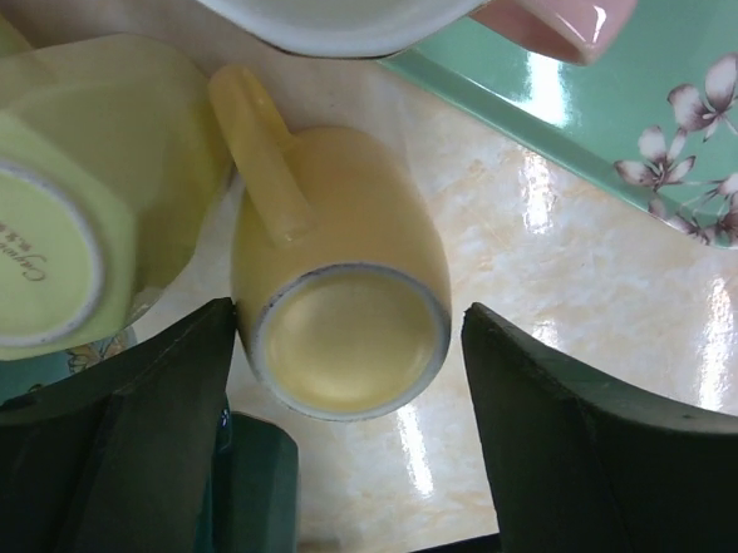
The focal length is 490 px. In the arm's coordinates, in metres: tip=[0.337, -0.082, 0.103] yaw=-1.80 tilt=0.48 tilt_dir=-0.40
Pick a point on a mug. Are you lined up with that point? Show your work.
Mug: pixel (326, 4)
Spot straight below the gripper: (345, 315)
Gap right in the image ≈ -0.006 m
Gap up in the image ≈ 0.083 m
Image right, in the arm's axes = (cos(yaw), sin(yaw)) = (cos(-1.80), sin(-1.80)) = (-0.227, -0.974)
Image up, in the arm's axes = (-sin(yaw), cos(yaw)) = (0.974, -0.227)
Move = gap right · image right + gap up · image up = -0.006 · (-0.227, -0.974) + 0.083 · (0.974, -0.227) = (0.082, -0.013) m
Target = tip + move = (0.337, -0.082) + (0.082, -0.013) = (0.419, -0.095) m
Distance to move = √(0.082² + (-0.013)²) = 0.083 m
Lined up (within 0.02 m)? 0.083 ≥ 0.02, so no
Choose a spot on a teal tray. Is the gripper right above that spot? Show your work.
Teal tray: pixel (641, 123)
Spot straight below the gripper: (345, 315)
Gap right in the image ≈ 0.139 m
Gap up in the image ≈ 0.044 m
Image right, in the arm's axes = (cos(yaw), sin(yaw)) = (cos(-1.80), sin(-1.80)) = (-0.227, -0.974)
Image up, in the arm's axes = (-sin(yaw), cos(yaw)) = (0.974, -0.227)
Move = gap right · image right + gap up · image up = 0.139 · (-0.227, -0.974) + 0.044 · (0.974, -0.227) = (0.011, -0.145) m
Target = tip + move = (0.337, -0.082) + (0.011, -0.145) = (0.348, -0.227) m
Distance to move = √(0.011² + (-0.145)²) = 0.145 m
Lined up (within 0.02 m)? 0.145 ≥ 0.02, so no
